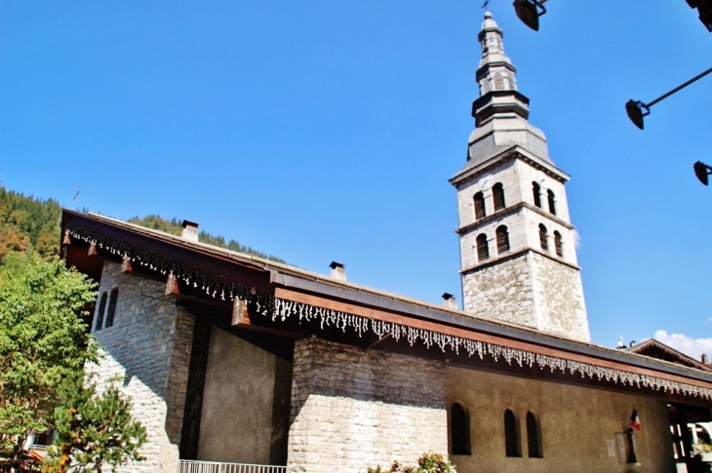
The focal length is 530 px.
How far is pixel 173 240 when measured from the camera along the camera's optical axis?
8547 mm

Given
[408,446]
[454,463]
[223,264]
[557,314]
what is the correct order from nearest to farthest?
[223,264]
[408,446]
[454,463]
[557,314]

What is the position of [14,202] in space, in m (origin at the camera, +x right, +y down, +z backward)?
(-45.97, -4.59, -71.50)

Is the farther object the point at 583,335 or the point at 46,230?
the point at 46,230

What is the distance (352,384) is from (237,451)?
2.69m

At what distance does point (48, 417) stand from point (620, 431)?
13222mm

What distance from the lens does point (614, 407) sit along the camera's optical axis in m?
13.7

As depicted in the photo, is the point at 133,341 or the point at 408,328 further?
the point at 133,341

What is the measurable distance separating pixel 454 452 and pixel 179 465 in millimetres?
5119

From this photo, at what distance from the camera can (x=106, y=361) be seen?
37.8ft

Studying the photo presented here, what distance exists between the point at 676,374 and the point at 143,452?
10.5 metres

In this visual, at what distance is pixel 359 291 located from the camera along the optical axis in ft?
23.4

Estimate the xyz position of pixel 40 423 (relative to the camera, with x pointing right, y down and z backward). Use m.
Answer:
(-6.05, 3.59, -10.20)

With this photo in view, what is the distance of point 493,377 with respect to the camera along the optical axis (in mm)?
11469

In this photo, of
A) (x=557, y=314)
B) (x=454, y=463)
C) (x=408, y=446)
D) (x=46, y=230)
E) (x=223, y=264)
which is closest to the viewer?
(x=223, y=264)

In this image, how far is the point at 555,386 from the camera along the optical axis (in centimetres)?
1255

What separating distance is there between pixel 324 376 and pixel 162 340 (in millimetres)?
3557

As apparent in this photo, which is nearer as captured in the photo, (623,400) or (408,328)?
(408,328)

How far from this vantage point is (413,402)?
8984mm

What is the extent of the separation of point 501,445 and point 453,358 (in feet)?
8.30

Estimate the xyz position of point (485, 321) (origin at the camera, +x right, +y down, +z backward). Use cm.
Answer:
(207, 136, -852)

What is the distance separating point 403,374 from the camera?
909 cm

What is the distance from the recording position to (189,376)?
956 cm
